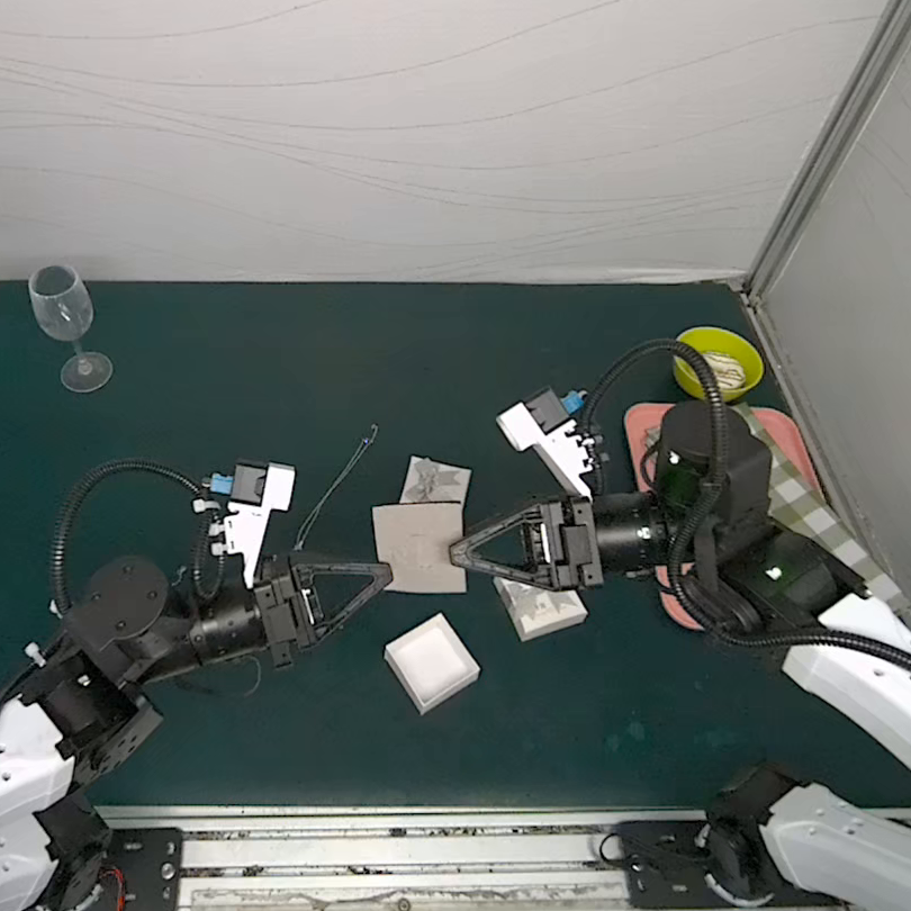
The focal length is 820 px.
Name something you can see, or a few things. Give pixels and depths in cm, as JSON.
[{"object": "silver chain necklace", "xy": [325, 498], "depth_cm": 101.2}, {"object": "clear wine glass", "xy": [60, 296], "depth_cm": 98.8}]
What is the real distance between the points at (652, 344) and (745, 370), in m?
0.628
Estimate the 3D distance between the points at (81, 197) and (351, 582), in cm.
74.8
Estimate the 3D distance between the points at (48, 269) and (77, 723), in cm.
59.3
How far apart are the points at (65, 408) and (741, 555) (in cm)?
84.6
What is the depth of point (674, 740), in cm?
83.3
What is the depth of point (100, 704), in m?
0.588
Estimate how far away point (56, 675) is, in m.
0.589
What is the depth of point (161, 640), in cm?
55.6
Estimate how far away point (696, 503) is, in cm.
56.6
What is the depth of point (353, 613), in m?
0.630
